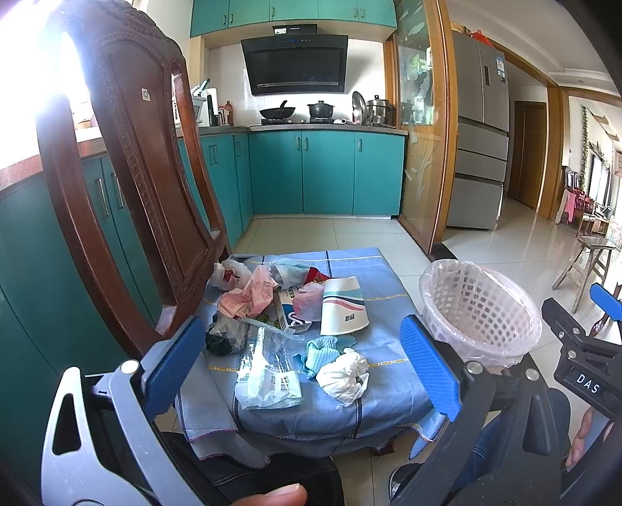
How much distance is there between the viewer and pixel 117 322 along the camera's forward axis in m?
0.186

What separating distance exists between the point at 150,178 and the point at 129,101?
0.128 m

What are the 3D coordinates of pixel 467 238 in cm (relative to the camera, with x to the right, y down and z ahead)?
(144.9, -10.6, 170.8)

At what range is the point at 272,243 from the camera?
5.360 feet

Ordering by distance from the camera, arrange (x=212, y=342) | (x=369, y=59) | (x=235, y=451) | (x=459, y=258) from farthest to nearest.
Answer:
(x=369, y=59), (x=459, y=258), (x=212, y=342), (x=235, y=451)

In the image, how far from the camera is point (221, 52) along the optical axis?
1.723 metres

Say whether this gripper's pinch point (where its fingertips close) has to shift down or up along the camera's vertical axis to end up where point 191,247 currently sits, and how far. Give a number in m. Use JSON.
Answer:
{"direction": "up", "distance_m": 0.041}

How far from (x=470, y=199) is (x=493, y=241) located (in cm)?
45.6

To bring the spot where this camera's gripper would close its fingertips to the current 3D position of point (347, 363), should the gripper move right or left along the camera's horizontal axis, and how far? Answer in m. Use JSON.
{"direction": "right", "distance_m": 0.057}

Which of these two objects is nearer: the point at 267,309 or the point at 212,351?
the point at 212,351

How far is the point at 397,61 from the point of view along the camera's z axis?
5.113 ft

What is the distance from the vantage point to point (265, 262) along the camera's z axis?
1.976ft

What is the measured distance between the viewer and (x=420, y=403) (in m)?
0.250

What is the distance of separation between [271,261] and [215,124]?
112.1 centimetres

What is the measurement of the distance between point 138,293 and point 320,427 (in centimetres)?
59.6

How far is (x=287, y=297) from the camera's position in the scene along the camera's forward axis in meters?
0.434

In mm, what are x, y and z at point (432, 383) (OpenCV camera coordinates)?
(53, 53, 75)

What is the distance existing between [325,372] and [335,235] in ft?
4.979

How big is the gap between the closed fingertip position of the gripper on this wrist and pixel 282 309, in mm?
299

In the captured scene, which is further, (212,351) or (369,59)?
(369,59)

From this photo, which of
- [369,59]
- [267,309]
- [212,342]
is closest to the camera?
[212,342]

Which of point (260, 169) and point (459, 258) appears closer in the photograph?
point (459, 258)

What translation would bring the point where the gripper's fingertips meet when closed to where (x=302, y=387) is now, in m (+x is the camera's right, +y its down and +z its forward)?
(0.002, 0.146, 0.150)

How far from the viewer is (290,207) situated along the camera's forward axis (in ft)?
6.530

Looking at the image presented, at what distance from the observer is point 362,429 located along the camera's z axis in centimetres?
25.7

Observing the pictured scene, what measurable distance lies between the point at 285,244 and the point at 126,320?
1.418 m

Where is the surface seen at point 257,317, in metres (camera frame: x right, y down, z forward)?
(-0.077, 0.119, 0.411)
